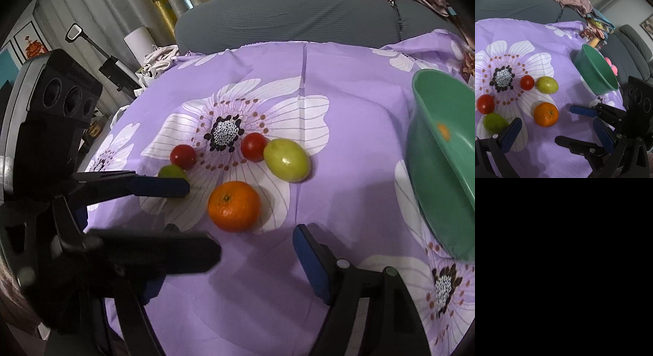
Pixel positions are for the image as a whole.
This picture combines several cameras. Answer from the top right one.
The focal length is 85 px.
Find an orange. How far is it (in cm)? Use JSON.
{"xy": [546, 114], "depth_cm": 12.4}
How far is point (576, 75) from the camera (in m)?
0.224
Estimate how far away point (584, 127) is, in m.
0.181
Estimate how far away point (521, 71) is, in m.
0.158
